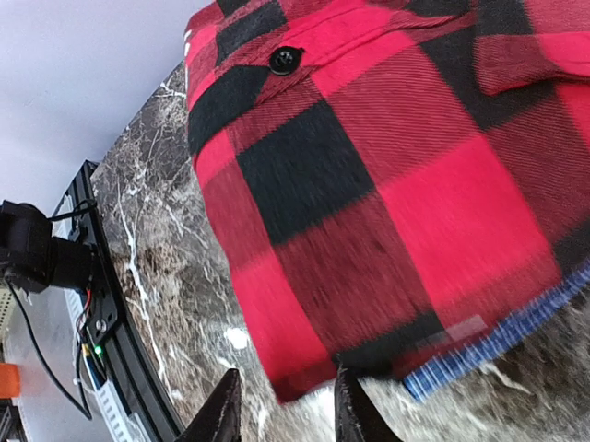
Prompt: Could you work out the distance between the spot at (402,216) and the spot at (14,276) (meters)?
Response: 0.357

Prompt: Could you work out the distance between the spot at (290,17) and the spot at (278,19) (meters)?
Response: 0.006

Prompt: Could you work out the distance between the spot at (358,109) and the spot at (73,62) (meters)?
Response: 0.467

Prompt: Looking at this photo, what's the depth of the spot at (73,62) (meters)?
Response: 0.350

